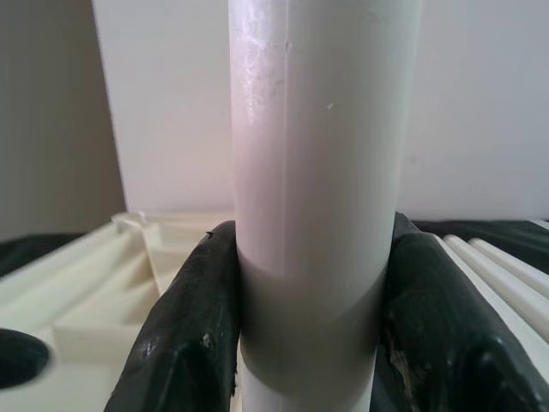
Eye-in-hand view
[request] Determine the additional camera distance of point (111, 271) over point (416, 285). [cm]
[reply] ~39.7 centimetres.
[request] Can you tell how far point (354, 346) is from the camera? [cm]
[reply] ~7.3 centimetres.
[request] Estimate how far from the lens point (387, 238) is. [cm]
[reply] ~6.9 centimetres.
[request] How far off is point (190, 263) from whoever took this picture? [cm]
[reply] ~7.0 centimetres.
